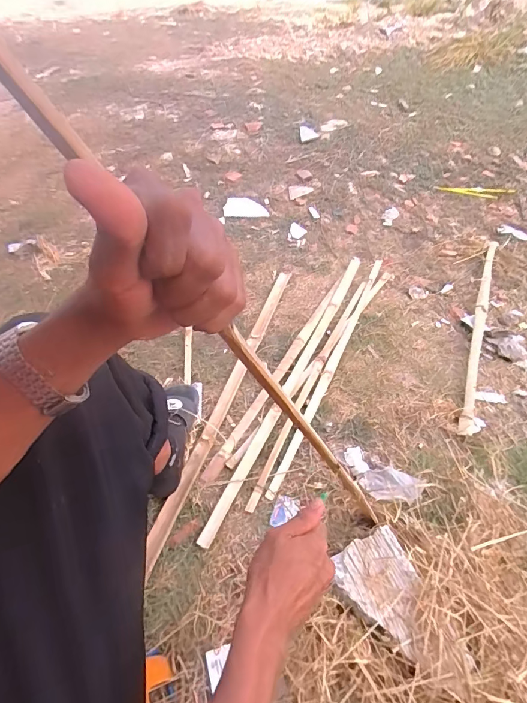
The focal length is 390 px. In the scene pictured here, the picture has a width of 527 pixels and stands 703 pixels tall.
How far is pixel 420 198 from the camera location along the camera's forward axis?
4.920ft

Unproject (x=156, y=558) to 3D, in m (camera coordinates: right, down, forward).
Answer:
(-0.181, 0.353, 0.656)

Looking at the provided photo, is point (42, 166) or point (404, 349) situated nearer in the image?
point (404, 349)

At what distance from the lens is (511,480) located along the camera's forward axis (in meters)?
0.747

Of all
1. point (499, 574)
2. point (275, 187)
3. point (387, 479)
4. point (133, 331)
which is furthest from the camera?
point (275, 187)

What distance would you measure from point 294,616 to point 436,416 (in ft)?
2.074

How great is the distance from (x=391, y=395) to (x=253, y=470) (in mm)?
366

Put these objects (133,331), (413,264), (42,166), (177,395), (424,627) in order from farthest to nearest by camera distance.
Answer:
(42,166)
(413,264)
(177,395)
(424,627)
(133,331)

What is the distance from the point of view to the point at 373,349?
3.231 ft

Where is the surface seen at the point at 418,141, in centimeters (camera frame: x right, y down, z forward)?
(70.4, -94.9, 176.9)

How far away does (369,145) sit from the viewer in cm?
171.6

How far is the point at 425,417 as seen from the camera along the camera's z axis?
2.804ft

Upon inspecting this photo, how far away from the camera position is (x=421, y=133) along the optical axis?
181.8 cm

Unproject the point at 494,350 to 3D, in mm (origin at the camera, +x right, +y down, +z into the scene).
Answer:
(596, -2, 994)

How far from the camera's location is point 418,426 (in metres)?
0.839

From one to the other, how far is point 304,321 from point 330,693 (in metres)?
0.764

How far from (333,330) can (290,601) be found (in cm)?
76.5

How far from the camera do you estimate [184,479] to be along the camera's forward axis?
0.747 metres

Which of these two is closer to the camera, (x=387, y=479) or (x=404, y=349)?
(x=387, y=479)

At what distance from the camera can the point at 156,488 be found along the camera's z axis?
68.4 cm

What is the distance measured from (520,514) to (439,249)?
868mm

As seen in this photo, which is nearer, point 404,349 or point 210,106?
point 404,349

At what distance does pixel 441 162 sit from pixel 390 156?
0.704 ft
